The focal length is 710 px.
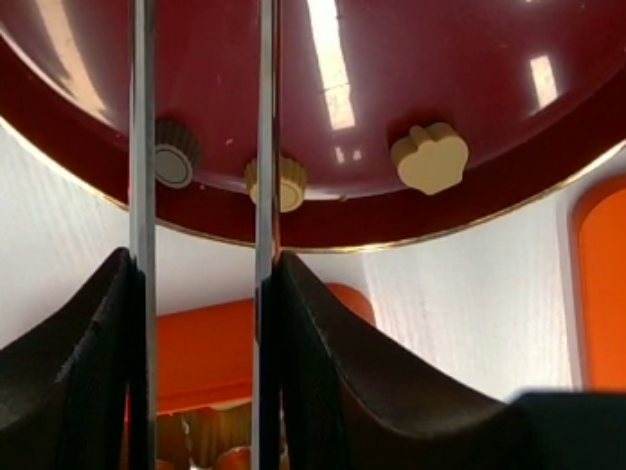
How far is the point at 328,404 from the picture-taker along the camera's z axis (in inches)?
2.95

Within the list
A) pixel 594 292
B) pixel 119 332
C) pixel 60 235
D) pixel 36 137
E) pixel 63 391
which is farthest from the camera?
pixel 594 292

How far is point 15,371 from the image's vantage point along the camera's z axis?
8.1 cm

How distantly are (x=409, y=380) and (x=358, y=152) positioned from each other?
210 mm

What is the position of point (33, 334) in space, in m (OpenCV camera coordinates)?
(-0.039, 0.014, 0.095)

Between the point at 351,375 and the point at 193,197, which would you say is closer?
the point at 351,375

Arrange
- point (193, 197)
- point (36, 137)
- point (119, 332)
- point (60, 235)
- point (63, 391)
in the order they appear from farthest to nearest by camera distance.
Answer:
point (60, 235), point (193, 197), point (36, 137), point (119, 332), point (63, 391)

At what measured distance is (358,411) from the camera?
0.234ft

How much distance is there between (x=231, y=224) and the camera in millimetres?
282

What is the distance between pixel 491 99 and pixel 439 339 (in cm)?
12.5

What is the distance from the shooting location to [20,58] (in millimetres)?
251

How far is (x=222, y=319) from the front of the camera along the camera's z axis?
0.321m

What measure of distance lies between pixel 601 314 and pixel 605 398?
1.087 ft

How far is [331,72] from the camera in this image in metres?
0.268

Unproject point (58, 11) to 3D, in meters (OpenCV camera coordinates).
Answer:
(-0.093, -0.082, 0.245)

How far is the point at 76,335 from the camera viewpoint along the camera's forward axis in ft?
0.308

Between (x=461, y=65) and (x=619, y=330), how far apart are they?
6.30 inches

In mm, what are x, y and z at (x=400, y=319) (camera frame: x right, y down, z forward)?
(40, 39, 343)

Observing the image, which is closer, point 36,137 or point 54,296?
point 36,137

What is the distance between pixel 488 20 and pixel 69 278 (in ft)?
0.684

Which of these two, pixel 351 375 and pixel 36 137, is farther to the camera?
pixel 36 137

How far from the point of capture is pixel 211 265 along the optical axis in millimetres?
318

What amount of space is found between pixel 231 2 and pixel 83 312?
0.576ft
